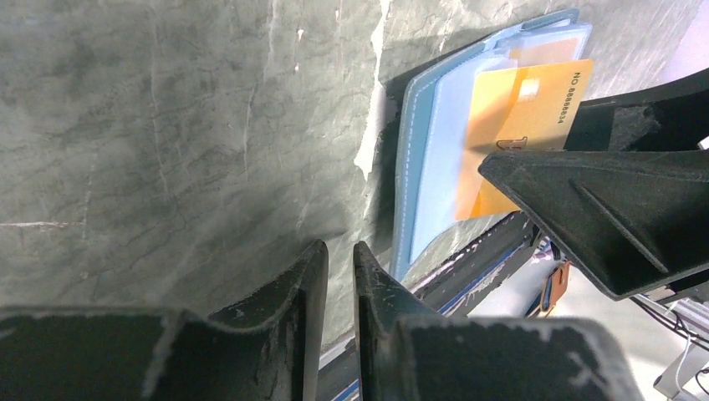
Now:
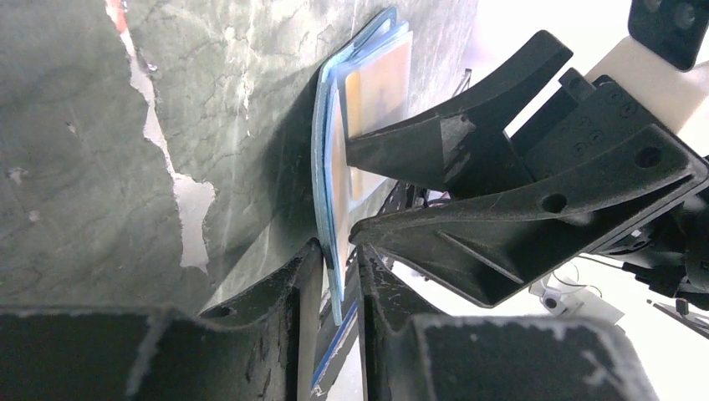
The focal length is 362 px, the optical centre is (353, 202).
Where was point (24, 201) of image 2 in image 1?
[297, 53]
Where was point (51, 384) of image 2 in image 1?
on the gripper
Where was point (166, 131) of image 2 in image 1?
[384, 43]
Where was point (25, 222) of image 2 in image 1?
[291, 69]
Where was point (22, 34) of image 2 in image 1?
out of view
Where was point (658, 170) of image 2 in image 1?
out of view
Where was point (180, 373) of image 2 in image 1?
on the gripper
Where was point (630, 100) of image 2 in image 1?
out of view
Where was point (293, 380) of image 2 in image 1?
on the gripper
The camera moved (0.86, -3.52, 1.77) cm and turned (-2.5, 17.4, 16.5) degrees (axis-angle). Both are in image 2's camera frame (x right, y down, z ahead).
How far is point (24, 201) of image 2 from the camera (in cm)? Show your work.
Same point in image 1: (297, 53)
Lens distortion: small
Without the rotation = (297, 53) rotated by (2.5, -17.4, -16.5) degrees = (123, 57)
Shift in y = 57 - 201 = -144 px
Pixels from centre = 57 - 202 = -145 px
Depth = (focal length · move down - pixels from centre · move ahead) / shift = (362 · (-3.52) - (-145) · 1.77) / (-144) = (-1274.24 - (-256.65)) / (-144) = -1017.59 / (-144) = 7.1 cm
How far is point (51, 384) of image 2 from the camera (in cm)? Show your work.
Same point in image 1: it moves with the camera, so can't triangulate
Depth by eye ≈ 3.0 cm
